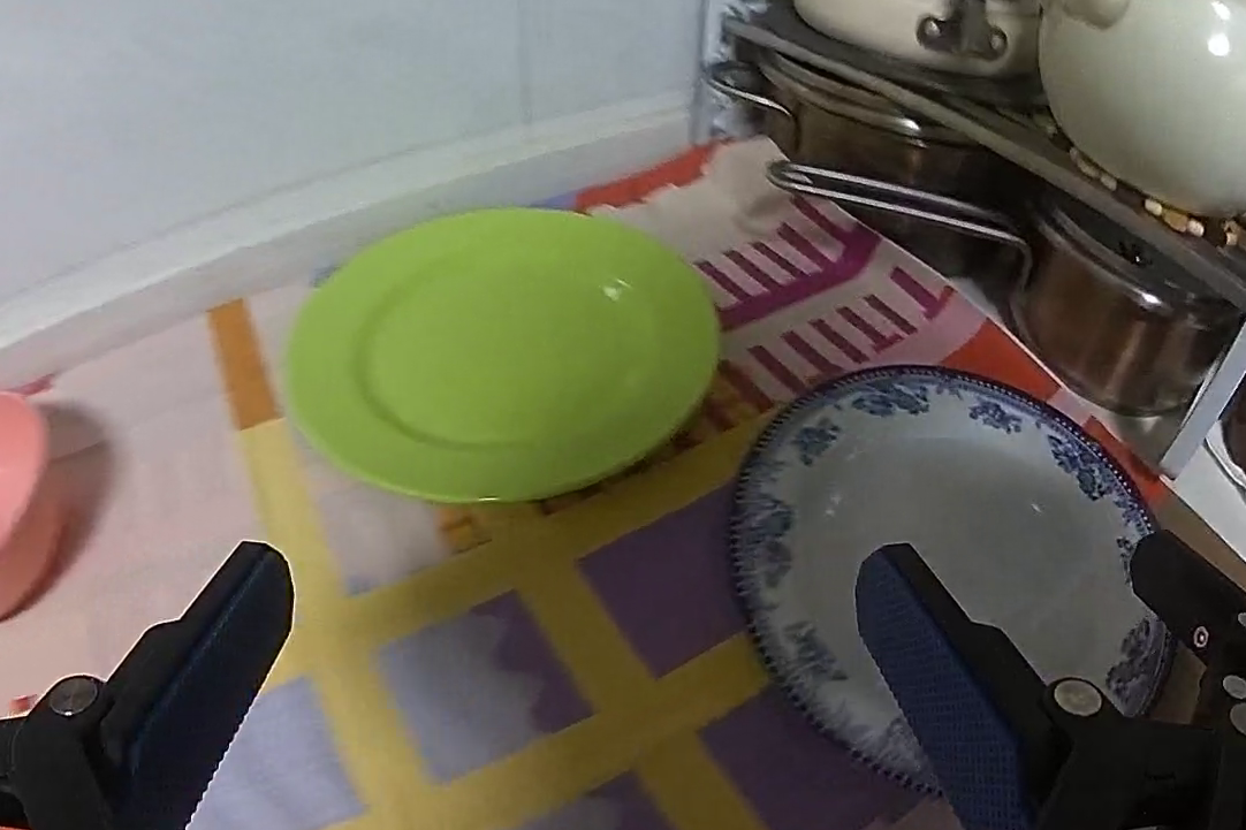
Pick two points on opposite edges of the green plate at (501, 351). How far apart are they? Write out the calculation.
Actual span ≈ 21.2 cm
Opposite edges: (283, 356), (719, 356)
Apparent span = 719 − 283 = 436 px
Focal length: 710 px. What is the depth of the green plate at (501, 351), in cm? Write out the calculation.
Depth = focal length × actual span / apparent span = 710 × 21.2 / 436 = 34.5 cm
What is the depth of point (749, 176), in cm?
44.8
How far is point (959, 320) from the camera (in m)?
0.37
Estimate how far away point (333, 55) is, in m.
0.35
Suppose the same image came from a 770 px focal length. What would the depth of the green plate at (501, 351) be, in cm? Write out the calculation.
Depth = focal length × actual span / apparent span = 770 × 21.2 / 436 = 37.4 cm
